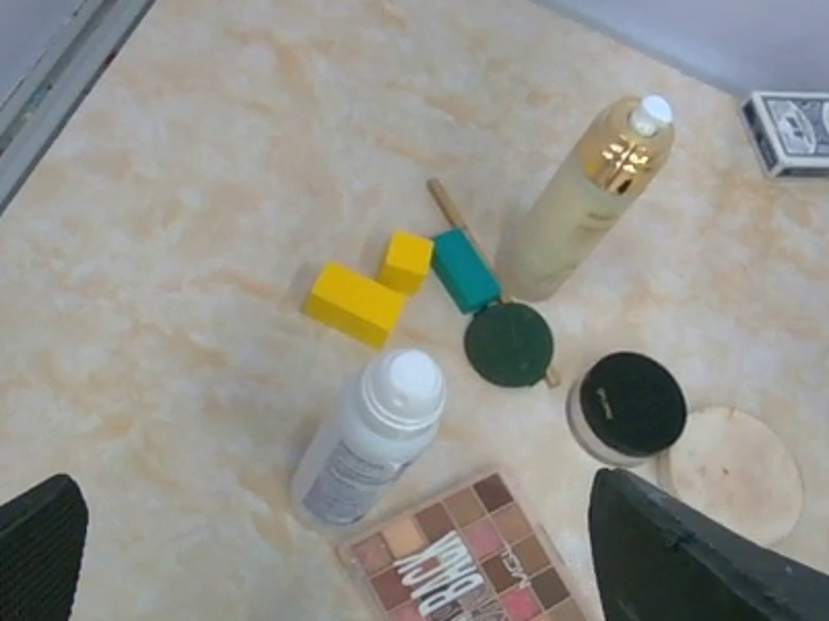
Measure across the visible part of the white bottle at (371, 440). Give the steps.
Physical size ≈ 3.7 cm
Opposite edges: (336, 408), (404, 469)
Size in pixels = √((404 - 336)² + (469 - 408)²) = 91 px
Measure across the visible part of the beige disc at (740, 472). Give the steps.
Physical size ≈ 8.2 cm
Opposite edges: (681, 437), (801, 509)
Size in pixels = √((801 - 681)² + (509 - 437)²) = 140 px
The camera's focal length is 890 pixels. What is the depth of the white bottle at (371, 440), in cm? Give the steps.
Distance from the camera = focal length · physical size / size in pixels = 890 · 3.7 / 91 = 36.2 cm
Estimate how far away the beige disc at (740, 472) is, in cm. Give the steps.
Distance from the camera = focal length · physical size / size in pixels = 890 · 8.2 / 140 = 52.1 cm
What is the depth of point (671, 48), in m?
0.686
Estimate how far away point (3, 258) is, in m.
0.490
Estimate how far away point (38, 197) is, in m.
0.509
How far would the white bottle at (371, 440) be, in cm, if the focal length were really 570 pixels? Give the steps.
Distance from the camera = focal length · physical size / size in pixels = 570 · 3.7 / 91 = 23.2 cm
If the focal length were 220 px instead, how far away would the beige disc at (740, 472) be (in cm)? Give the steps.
Distance from the camera = focal length · physical size / size in pixels = 220 · 8.2 / 140 = 12.9 cm
